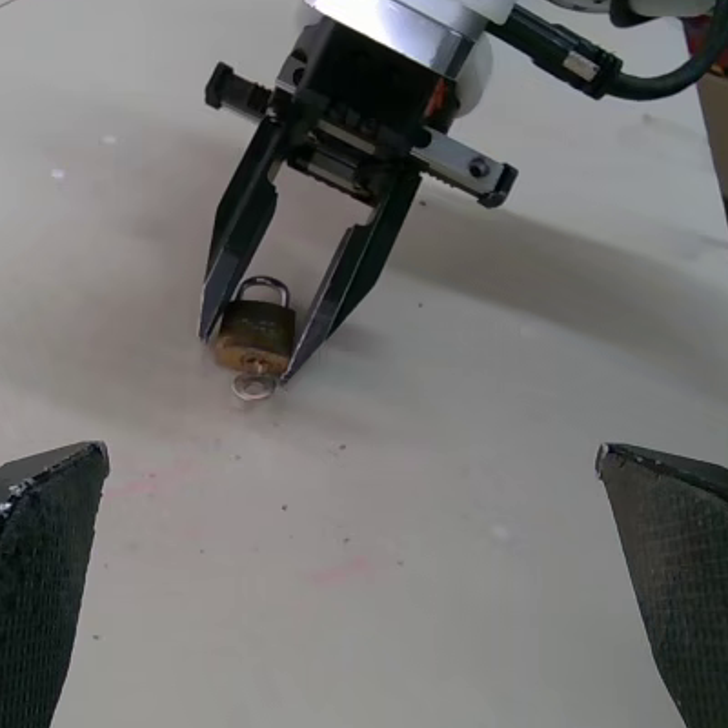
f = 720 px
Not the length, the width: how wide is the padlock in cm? 2
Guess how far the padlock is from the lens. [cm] 22
